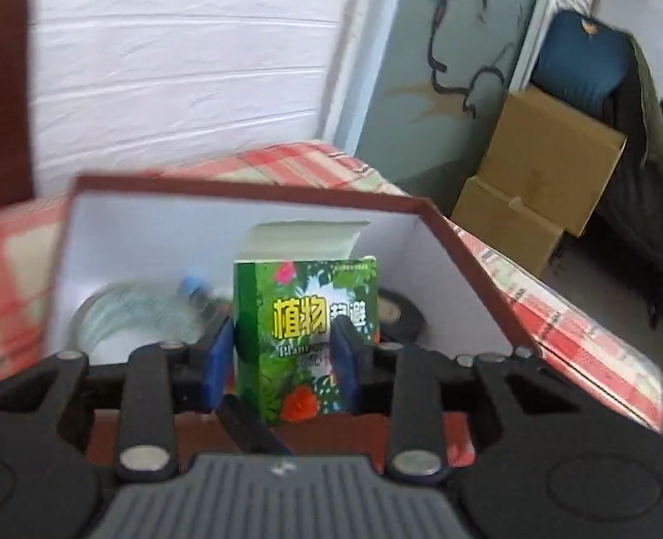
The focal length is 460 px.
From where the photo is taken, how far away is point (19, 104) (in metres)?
0.324

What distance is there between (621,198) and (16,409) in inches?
65.37

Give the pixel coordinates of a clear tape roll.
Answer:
[136, 315]

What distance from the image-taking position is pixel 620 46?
1.117 metres

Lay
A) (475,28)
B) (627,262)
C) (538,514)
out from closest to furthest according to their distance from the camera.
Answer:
(538,514)
(475,28)
(627,262)

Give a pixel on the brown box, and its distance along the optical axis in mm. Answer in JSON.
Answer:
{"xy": [470, 275], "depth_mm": 328}

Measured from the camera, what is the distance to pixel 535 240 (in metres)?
1.209

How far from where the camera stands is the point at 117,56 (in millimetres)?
399

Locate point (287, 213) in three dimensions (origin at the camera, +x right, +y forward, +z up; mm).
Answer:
(-32, 340, 41)

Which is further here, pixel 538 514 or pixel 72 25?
pixel 72 25

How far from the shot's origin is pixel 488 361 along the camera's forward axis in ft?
0.325

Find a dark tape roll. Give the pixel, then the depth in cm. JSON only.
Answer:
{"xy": [402, 312], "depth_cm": 37.5}

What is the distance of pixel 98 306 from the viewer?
26.5 centimetres

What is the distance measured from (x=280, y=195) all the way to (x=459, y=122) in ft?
3.210

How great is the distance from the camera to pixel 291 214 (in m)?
0.341

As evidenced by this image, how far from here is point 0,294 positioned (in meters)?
0.285

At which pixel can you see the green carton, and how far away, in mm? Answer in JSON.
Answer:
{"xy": [303, 334], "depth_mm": 145}

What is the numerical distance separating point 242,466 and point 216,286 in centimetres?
30.8

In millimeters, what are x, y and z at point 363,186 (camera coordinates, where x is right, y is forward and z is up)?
(42, 578, 104)

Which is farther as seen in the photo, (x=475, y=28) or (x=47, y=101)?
(x=475, y=28)

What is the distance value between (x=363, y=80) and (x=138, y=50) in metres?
0.393
